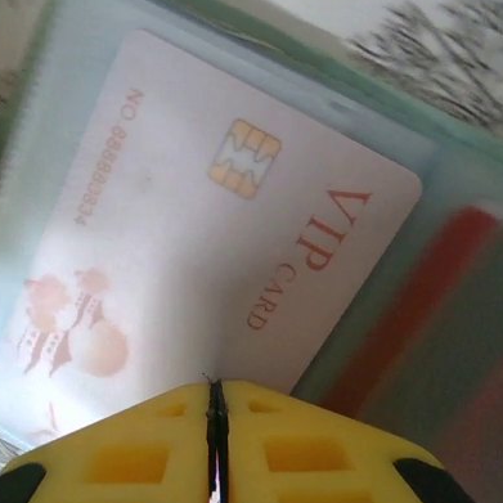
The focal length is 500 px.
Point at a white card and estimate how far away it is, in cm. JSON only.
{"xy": [220, 225], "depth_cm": 9.2}
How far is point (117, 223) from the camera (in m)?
0.098
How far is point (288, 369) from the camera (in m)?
0.093
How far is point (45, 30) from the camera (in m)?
0.109
